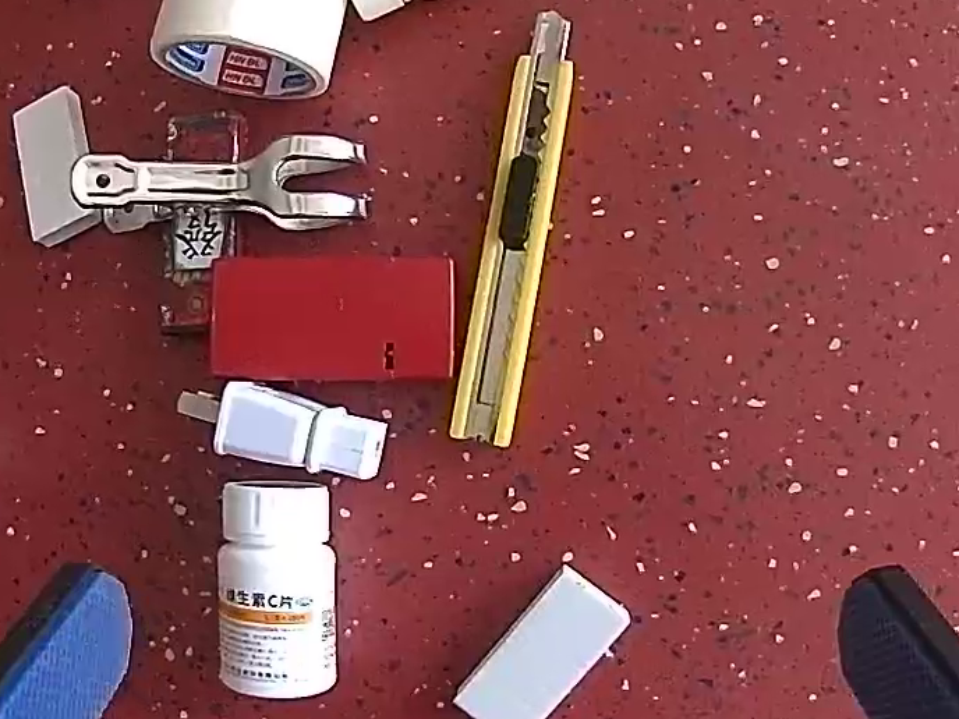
Looking at a transparency of this image from the side where it reads correctly, is the metal clip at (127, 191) to the left or right?
Left.

If the metal clip were pushed sideways until it fit snugly against the white pill bottle at (275, 562), which way would it travel in the photo, left or right?
Right.

If the photo were rotated 90 degrees clockwise, which would be further right: the white plug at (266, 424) or the metal clip?
The metal clip.

Which way should a virtual pan shift the view, left or right, so that the white plug drifts toward the edge?
Right.

